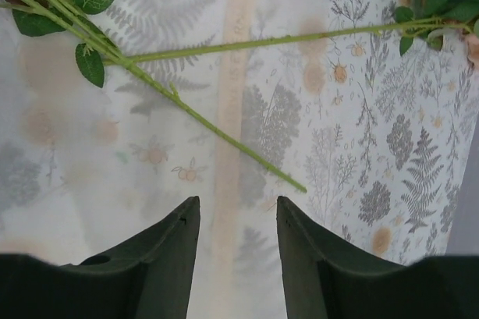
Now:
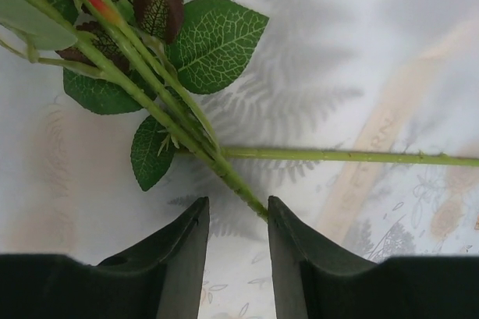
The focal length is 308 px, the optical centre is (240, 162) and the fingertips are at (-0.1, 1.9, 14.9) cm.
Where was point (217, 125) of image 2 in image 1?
[129, 35]
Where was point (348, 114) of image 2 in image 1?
[211, 14]
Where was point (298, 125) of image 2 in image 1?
[181, 27]
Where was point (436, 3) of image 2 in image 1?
out of view
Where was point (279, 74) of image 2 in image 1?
out of view
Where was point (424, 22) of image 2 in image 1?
out of view
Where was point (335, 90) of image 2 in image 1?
[196, 0]
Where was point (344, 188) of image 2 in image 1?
[228, 64]
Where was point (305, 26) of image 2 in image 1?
out of view
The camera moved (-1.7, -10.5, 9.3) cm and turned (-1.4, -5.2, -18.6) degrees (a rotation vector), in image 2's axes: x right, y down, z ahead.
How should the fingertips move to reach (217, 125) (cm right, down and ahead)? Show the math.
Match in image 1: (129, 35)
Lens distortion: small
Corrected for the turn = (129, 35) rotated by (1.4, 5.2, 18.6) degrees = (205, 5)
Disparity in y = 5 − 125 = -120 px
Pixels from centre = 5 − 162 = -157 px
Depth = (focal length × move down − pixels from centre × move ahead) ÷ disparity = (308 × (-10.5) − (-157) × 9.3) ÷ (-120) = (-3234 − (-1460.1)) ÷ (-120) = -1773.9 ÷ (-120) = 14.8 cm
Right of the camera = (x − centre x) × depth ÷ focal length = (217 − 240) × 14.8 ÷ 308 = -1.1 cm
Down from the camera = (y − centre y) × depth ÷ focal length = (125 − 162) × 14.8 ÷ 308 = -1.8 cm
Offset = (right, down, depth) − fingertips = (-1.1, -1.8, 14.8) − (-0.1, 1.9, 14.9) = (-1.0, -3.7, -0.1) cm
Is that point where the fingertips would close? no
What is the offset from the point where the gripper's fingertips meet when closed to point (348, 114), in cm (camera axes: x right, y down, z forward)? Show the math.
Match in image 1: (211, 14)
Lens distortion: small
Corrected for the turn = (211, 14) rotated by (1.4, 5.2, 18.6) degrees = (289, 7)
Disparity in y = 7 − 114 = -107 px
Pixels from centre = 7 − 162 = -155 px
Depth = (focal length × move down − pixels from centre × move ahead) ÷ disparity = (308 × (-10.5) − (-155) × 9.3) ÷ (-107) = (-3234 − (-1441.5)) ÷ (-107) = -1792.5 ÷ (-107) = 16.8 cm
Right of the camera = (x − centre x) × depth ÷ focal length = (348 − 240) × 16.8 ÷ 308 = 5.9 cm
Down from the camera = (y − centre y) × depth ÷ focal length = (114 − 162) × 16.8 ÷ 308 = -2.6 cm
Offset = (right, down, depth) − fingertips = (5.9, -2.6, 16.8) − (-0.1, 1.9, 14.9) = (6.0, -4.5, 1.9) cm
Is that point where the fingertips would close? no
